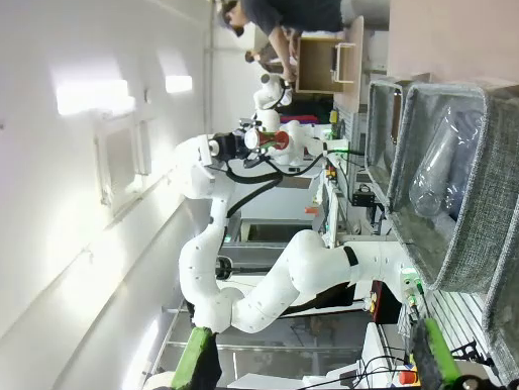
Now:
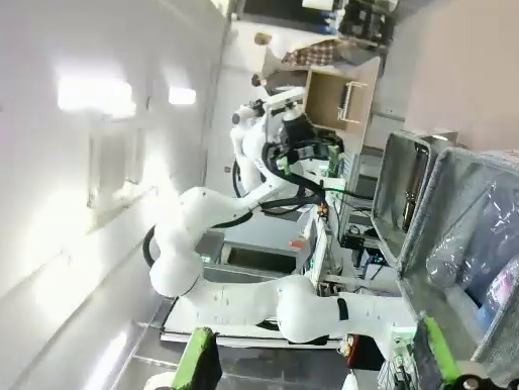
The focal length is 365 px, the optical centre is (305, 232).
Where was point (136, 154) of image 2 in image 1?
[142, 146]
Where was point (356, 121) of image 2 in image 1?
[350, 81]
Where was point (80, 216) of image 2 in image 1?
[95, 215]
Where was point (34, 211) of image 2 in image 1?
[51, 216]
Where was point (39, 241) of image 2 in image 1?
[60, 244]
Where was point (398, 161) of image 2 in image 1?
[382, 108]
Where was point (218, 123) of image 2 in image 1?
[218, 103]
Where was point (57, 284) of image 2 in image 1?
[83, 282]
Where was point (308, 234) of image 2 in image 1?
[321, 199]
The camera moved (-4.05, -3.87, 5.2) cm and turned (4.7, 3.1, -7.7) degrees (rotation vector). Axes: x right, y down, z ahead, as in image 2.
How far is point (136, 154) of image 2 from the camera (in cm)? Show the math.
Same point in image 1: (142, 146)
Lens distortion: too large to triangulate
Depth ≈ 311.7 cm
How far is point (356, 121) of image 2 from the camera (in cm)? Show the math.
Same point in image 1: (350, 81)
Lens distortion: too large to triangulate
Depth ≈ 217.4 cm
